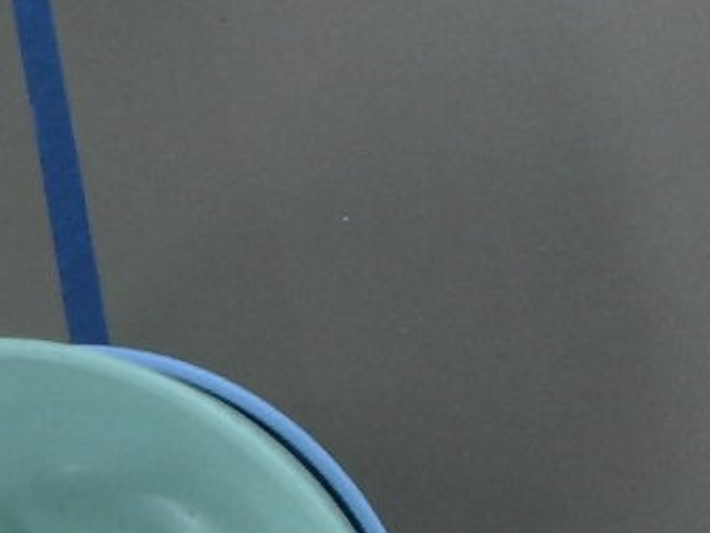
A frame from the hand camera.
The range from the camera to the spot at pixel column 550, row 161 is 23.1 cm.
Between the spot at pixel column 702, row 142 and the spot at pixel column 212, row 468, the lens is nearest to the spot at pixel column 212, row 468.
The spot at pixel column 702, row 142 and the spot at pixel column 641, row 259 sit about 3.1 cm from each other.
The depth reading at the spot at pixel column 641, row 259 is 22.8 cm.
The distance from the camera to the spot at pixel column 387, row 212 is 23.3 cm.
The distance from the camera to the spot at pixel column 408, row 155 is 23.3 cm.
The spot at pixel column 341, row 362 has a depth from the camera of 23.2 cm.
